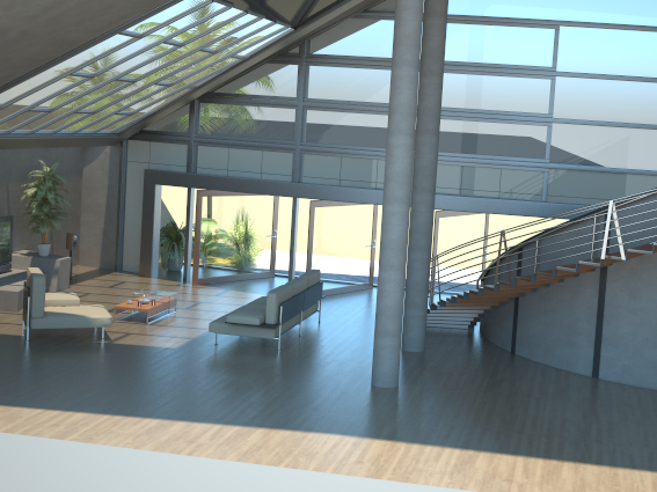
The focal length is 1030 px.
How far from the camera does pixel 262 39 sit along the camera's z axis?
1875 centimetres

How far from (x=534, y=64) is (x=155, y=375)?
966cm

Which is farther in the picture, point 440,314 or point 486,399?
point 440,314

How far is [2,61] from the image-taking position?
13959 millimetres

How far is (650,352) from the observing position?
1470cm

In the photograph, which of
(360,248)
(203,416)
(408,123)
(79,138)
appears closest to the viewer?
(203,416)

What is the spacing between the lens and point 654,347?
1467 centimetres

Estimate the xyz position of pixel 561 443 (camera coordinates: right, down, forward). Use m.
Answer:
(2.74, 2.34, 12.03)

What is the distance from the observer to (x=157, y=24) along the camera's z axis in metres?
15.1

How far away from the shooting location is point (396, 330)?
14.1 metres

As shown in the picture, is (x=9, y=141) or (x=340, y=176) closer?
(x=9, y=141)

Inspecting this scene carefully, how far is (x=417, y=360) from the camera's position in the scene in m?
15.9

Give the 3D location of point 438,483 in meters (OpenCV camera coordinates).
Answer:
(1.13, 2.43, 10.56)

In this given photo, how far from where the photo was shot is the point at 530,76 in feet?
63.7

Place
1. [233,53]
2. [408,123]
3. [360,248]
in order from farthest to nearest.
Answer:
[360,248] > [233,53] > [408,123]

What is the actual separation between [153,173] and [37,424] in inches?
414

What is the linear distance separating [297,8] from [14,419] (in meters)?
8.71

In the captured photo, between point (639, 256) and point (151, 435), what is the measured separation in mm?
7382

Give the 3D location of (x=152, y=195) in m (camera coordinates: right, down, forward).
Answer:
(-3.68, -1.08, 21.93)

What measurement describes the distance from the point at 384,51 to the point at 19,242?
26.6ft

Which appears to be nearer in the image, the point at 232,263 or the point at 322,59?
the point at 322,59

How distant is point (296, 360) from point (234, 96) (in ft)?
24.9

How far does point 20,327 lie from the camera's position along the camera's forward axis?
1684 centimetres
